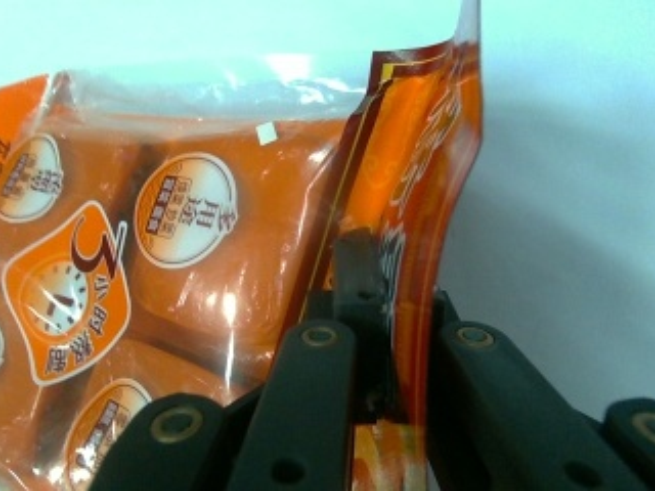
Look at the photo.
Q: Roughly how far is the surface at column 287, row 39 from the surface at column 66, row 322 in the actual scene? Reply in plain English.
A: Roughly 13.8 centimetres.
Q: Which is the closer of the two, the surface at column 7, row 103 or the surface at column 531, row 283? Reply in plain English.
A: The surface at column 531, row 283 is closest.
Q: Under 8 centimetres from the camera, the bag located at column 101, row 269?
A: nope
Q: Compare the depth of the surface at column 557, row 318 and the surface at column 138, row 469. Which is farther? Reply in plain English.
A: The surface at column 557, row 318, it's more distant.
